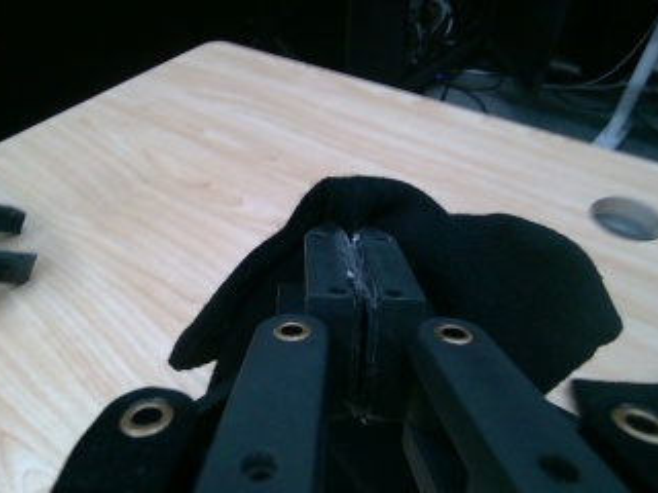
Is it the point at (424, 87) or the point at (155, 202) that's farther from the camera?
point at (424, 87)
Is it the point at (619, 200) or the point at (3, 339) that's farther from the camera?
point at (619, 200)
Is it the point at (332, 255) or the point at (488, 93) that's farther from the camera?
point at (488, 93)
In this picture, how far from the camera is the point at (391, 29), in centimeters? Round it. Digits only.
128
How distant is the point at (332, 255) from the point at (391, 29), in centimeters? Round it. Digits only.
135
